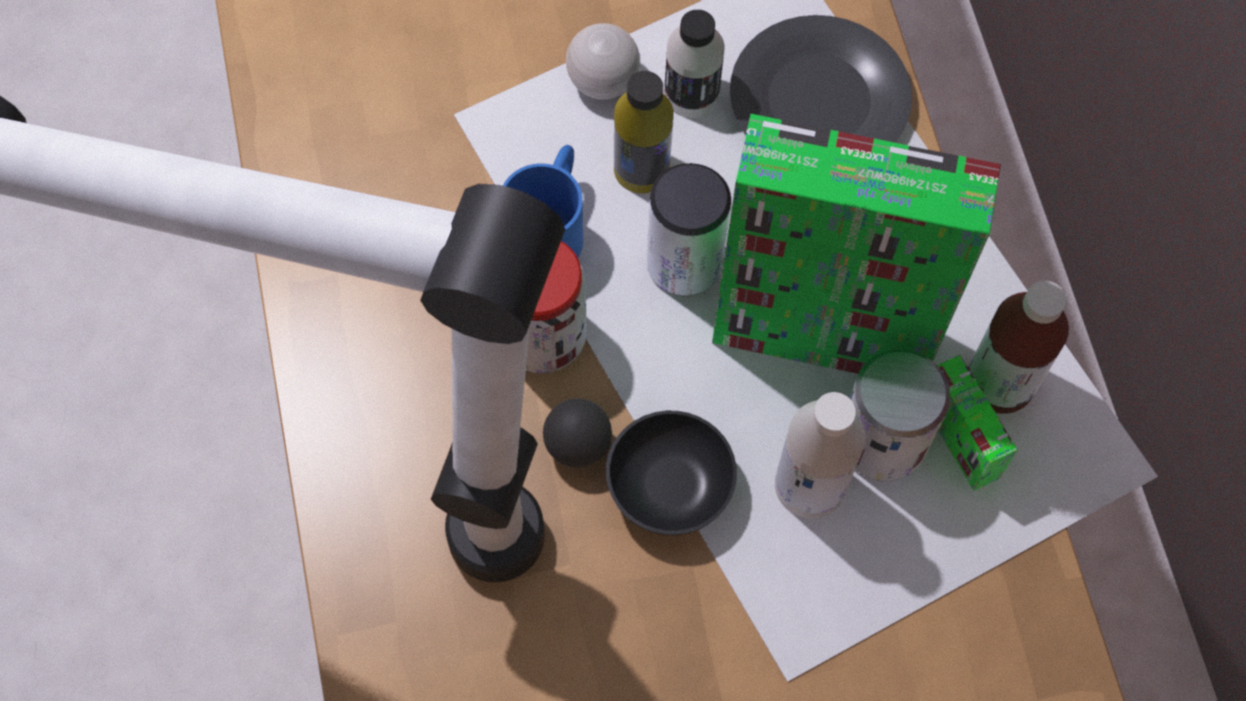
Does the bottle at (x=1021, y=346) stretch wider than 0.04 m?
Yes.
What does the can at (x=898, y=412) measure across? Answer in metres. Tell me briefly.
My estimate is 0.07 m.
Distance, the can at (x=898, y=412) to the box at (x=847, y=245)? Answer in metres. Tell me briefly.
That's roughly 0.15 m.
